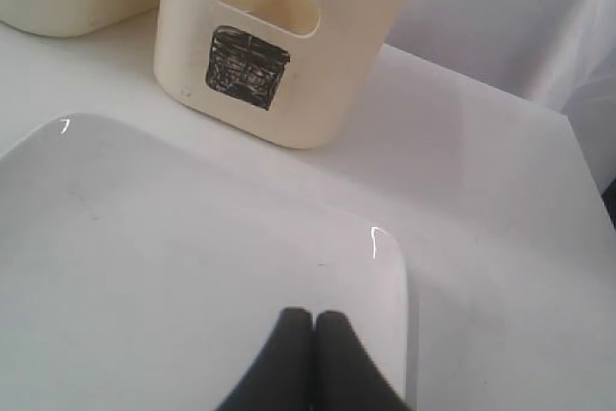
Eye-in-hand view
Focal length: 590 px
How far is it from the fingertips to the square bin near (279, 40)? approximately 318mm
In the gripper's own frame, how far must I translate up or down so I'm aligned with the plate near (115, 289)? down 86mm
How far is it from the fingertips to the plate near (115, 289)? approximately 223mm
